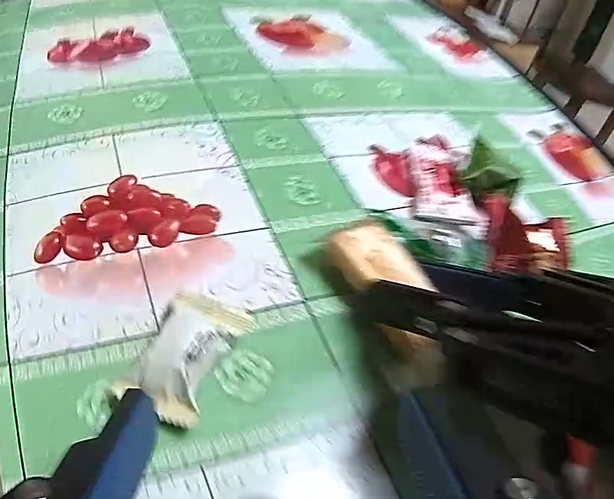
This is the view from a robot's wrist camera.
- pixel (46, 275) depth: 19 cm
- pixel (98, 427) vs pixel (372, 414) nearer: pixel (98, 427)
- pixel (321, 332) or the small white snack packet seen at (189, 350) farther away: pixel (321, 332)
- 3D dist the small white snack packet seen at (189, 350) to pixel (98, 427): 5 cm
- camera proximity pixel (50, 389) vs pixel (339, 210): pixel (50, 389)
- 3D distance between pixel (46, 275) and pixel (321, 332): 13 cm
